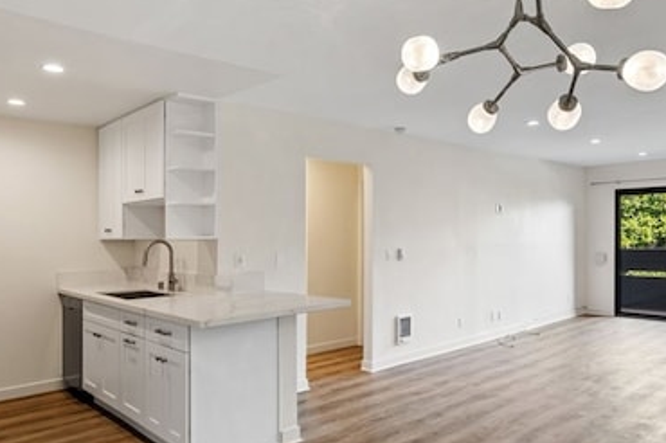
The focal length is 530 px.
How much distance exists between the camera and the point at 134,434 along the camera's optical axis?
3.85 m

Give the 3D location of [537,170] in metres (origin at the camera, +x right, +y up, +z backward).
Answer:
(3.09, 0.77, -7.72)

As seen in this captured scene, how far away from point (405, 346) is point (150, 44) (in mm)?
3960

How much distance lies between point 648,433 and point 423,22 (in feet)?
10.4

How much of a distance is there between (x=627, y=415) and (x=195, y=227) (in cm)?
371

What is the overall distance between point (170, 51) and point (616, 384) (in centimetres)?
458

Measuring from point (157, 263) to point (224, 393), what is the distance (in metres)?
2.19

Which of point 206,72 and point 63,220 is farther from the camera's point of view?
point 63,220

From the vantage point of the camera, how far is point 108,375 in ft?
13.5

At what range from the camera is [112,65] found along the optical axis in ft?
11.2

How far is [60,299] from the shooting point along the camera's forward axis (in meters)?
5.08

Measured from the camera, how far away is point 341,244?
6.62 metres

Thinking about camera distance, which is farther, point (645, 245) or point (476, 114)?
point (645, 245)

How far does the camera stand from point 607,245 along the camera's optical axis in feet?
27.6

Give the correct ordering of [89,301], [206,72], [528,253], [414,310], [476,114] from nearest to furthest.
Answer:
[476,114]
[206,72]
[89,301]
[414,310]
[528,253]

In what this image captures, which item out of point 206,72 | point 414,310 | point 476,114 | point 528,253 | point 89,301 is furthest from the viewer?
point 528,253

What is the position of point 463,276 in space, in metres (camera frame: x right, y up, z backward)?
(1.63, -0.68, -6.40)

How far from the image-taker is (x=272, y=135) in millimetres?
4739

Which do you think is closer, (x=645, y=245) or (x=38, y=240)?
(x=38, y=240)

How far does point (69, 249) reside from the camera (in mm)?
5147

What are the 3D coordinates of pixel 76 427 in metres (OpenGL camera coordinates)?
(-1.85, -1.51, -4.03)

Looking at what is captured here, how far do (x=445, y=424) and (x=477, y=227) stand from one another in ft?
10.9

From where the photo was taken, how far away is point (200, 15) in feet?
8.73
